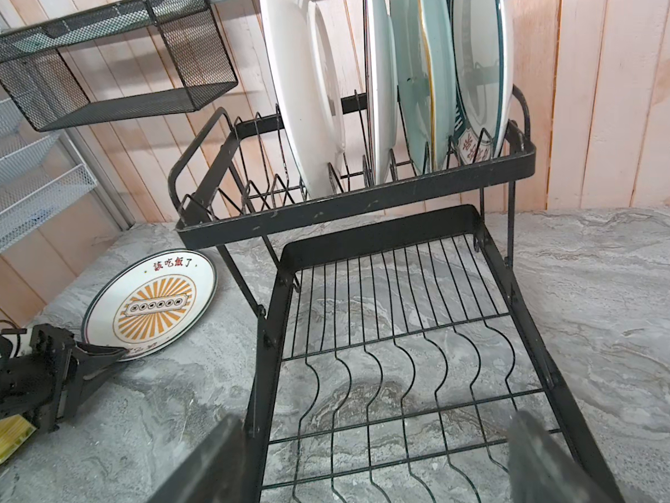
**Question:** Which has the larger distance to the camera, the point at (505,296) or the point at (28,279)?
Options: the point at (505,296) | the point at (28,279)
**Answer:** the point at (28,279)

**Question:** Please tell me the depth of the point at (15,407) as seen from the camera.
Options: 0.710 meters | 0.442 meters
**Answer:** 0.442 meters

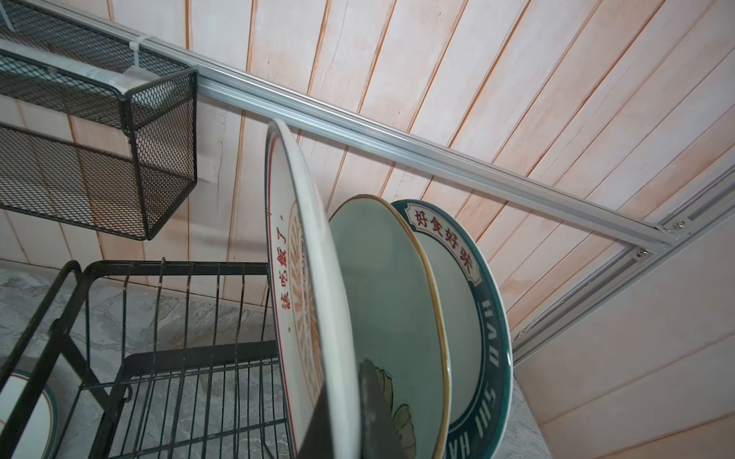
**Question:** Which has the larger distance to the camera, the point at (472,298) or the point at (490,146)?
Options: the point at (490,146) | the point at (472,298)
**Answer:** the point at (490,146)

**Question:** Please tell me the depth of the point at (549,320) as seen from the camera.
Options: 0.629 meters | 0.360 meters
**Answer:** 0.629 meters

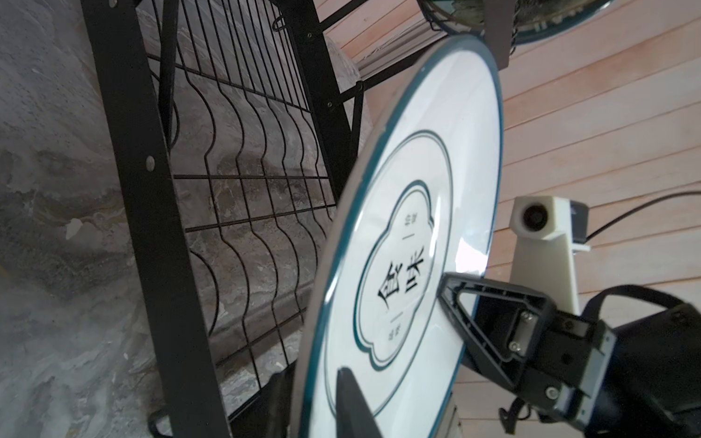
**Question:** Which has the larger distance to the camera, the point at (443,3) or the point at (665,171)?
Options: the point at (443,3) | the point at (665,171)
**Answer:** the point at (665,171)

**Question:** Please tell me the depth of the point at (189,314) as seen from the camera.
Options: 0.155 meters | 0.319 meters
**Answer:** 0.155 meters

